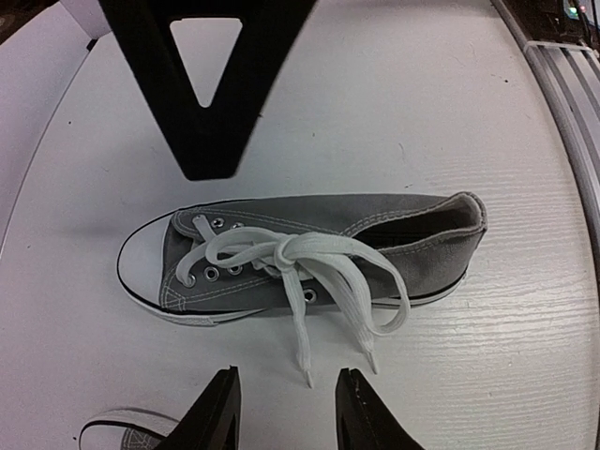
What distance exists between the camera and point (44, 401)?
235 millimetres

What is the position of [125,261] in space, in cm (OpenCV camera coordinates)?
(-12.4, 3.1, 21.4)

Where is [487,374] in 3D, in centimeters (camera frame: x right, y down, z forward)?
(12.4, 9.9, 16.0)

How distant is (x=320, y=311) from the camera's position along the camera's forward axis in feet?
0.677

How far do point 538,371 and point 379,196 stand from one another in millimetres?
161

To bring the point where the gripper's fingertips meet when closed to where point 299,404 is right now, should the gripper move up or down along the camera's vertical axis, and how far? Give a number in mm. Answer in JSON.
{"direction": "down", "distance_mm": 70}

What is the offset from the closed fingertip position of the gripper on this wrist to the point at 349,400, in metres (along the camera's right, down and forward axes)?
(0.016, 0.000, -0.014)

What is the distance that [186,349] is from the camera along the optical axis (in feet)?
0.723

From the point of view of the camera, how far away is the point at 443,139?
0.229 metres

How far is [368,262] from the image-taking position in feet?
0.503

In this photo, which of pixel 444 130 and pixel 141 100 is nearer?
pixel 444 130

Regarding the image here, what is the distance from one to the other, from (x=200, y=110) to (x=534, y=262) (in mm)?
224

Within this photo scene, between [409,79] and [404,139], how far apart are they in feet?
0.231

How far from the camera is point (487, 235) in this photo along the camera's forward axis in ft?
0.633

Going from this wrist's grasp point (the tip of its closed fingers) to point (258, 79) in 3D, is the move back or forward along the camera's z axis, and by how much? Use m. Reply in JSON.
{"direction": "back", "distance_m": 0.019}

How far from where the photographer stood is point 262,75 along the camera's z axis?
74 mm

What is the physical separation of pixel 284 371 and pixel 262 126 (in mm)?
207

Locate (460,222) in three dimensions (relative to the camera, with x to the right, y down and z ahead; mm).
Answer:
(79, 2, 135)

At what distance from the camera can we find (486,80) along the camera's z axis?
239 mm

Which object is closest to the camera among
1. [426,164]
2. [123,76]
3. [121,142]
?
[426,164]

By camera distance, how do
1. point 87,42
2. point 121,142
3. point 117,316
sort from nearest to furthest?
1. point 117,316
2. point 121,142
3. point 87,42

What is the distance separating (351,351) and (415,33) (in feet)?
1.022

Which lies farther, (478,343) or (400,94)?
(400,94)

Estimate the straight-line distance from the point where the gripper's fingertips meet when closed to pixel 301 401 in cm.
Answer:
11.4

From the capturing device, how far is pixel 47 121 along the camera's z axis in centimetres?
47.7

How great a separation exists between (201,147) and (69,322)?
11.81 inches

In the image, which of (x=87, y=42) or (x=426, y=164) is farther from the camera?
(x=87, y=42)
